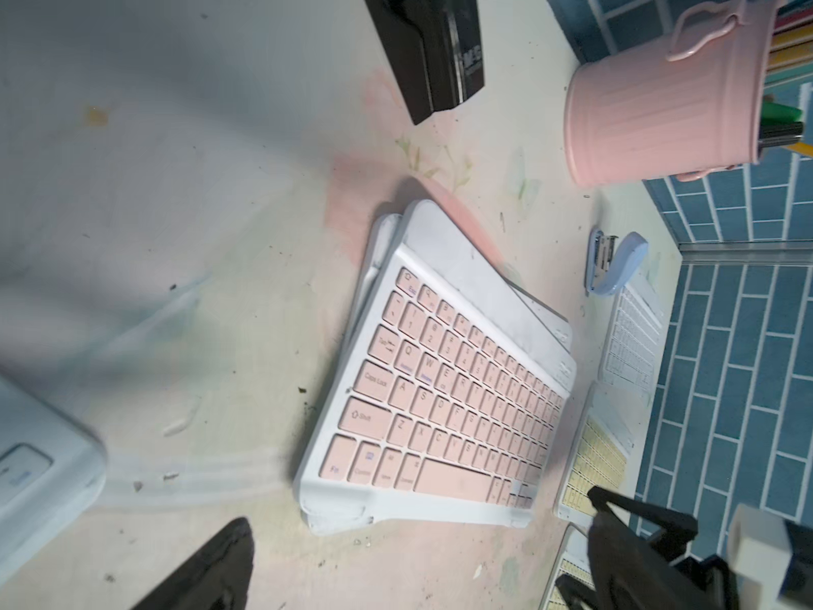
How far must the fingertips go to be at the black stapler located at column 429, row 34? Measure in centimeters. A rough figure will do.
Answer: 17cm
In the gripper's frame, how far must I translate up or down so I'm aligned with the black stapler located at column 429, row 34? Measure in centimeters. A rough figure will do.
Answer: up: 12cm
